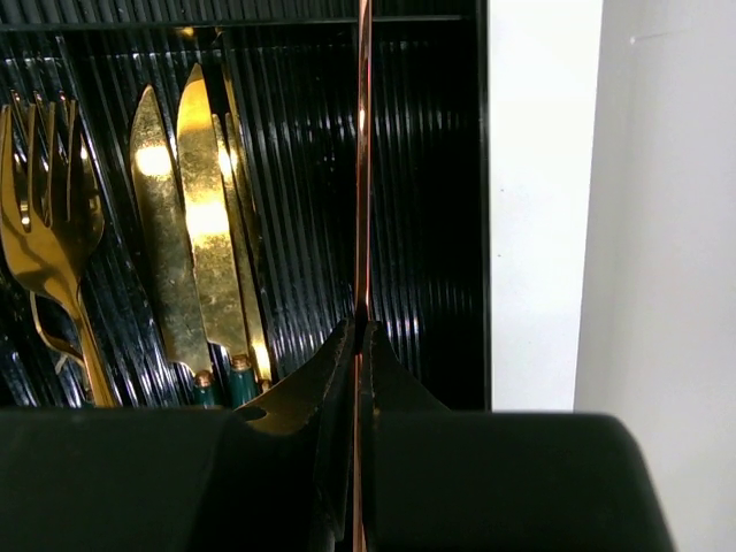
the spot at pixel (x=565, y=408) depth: 33 cm
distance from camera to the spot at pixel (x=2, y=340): 15 cm
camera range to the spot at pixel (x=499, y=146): 24 cm
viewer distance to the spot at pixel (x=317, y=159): 19 cm
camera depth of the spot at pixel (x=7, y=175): 14 cm
